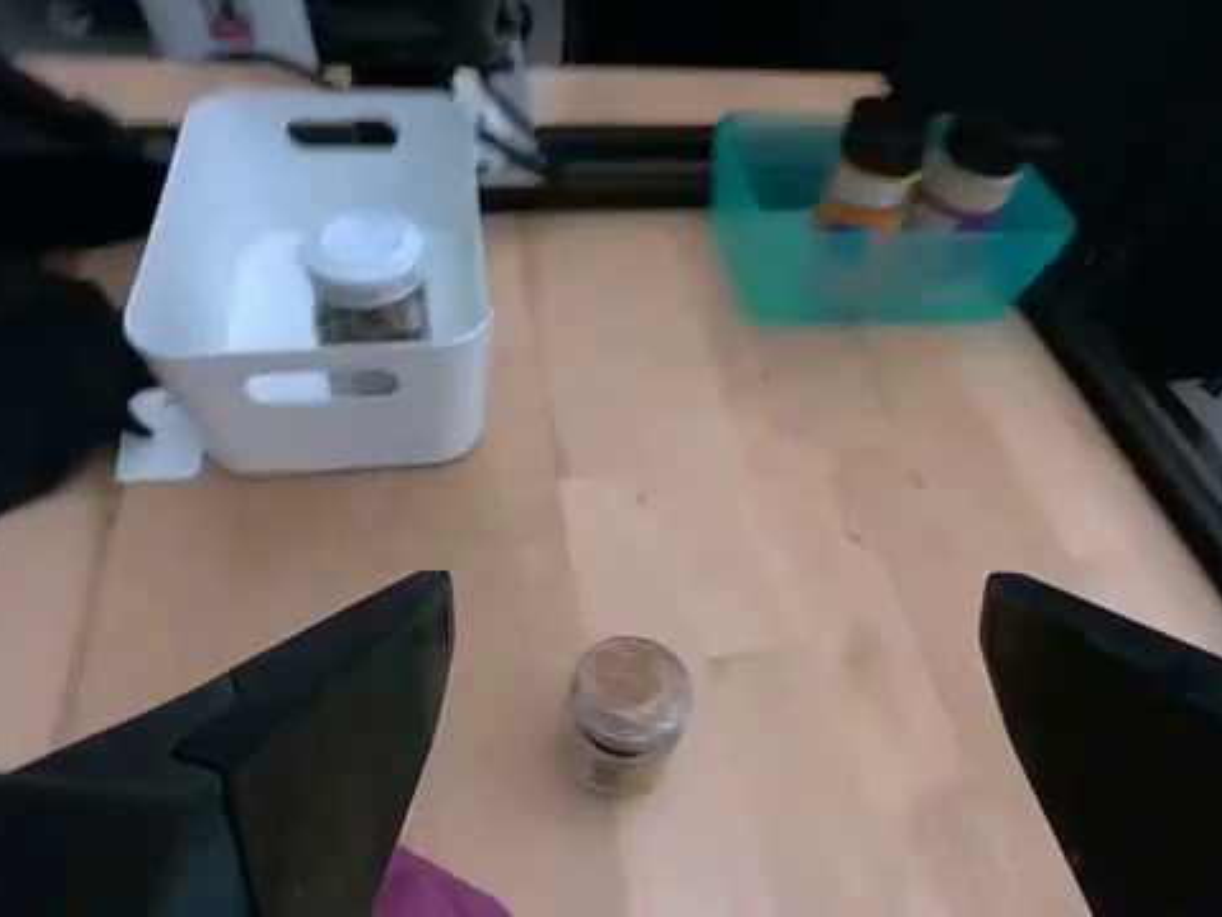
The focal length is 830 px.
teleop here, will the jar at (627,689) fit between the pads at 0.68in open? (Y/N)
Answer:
N
